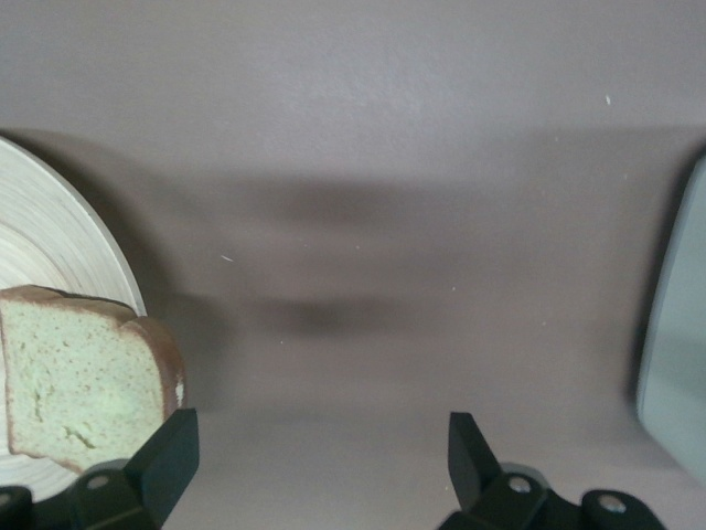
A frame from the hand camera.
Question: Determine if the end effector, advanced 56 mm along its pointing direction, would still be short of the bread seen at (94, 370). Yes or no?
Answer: Yes.

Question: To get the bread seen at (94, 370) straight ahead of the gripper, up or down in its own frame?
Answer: Down.

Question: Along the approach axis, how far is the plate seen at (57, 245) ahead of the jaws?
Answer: 146 mm.

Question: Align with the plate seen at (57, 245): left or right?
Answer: Left.

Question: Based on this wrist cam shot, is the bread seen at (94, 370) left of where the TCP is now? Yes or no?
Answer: Yes.

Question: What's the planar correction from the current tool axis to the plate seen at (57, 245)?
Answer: 199 mm to the left and 58 mm up.

